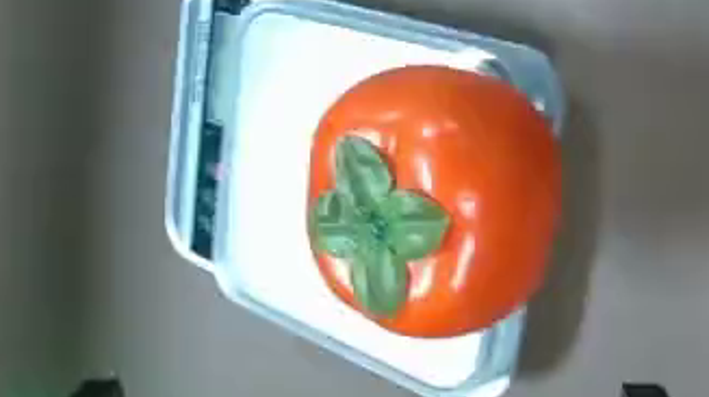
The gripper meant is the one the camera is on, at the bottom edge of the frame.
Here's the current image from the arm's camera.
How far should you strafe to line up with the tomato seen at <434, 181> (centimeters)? right 1.1
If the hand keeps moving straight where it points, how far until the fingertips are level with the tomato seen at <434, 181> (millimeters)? 88
